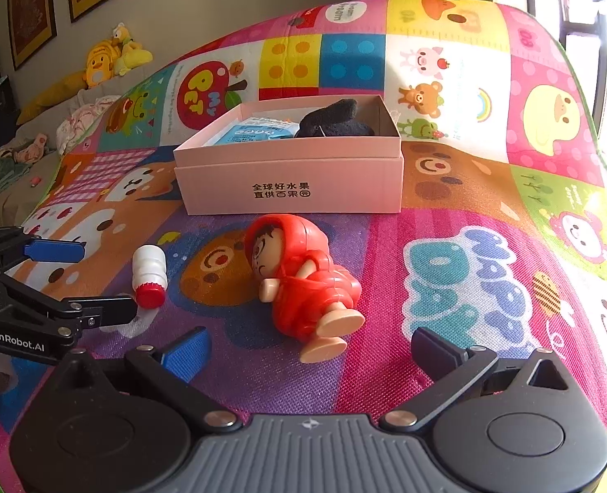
Input: How far from the camera would you say the pink box at x=294, y=171 is? Use cm. Answer in JSON.
Output: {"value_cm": 24.3}
Input: Which is nearer in depth, point x=408, y=99 or the doll at x=302, y=274? Answer in JSON.
Output: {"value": "doll at x=302, y=274"}
Input: Say whether the colourful play mat at x=471, y=266 sits closer to the lens than point x=113, y=190 does. Answer in JSON.
Output: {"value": true}
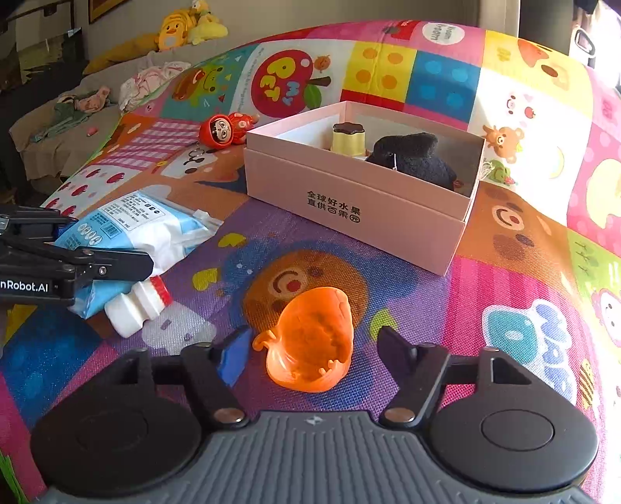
Input: How far from the camera would you say the box wall at x=349, y=194 is? Use cm. Answer in JSON.
Output: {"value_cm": 21.1}
Input: Which is nearer in depth, the red cap at x=161, y=290 or the black cloth at x=415, y=159? Answer in JSON.
Output: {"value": "red cap"}
Input: Say whether the orange toy shell at x=311, y=341 sits closer to the lens than point x=362, y=294 does. Answer in JSON.
Output: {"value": true}
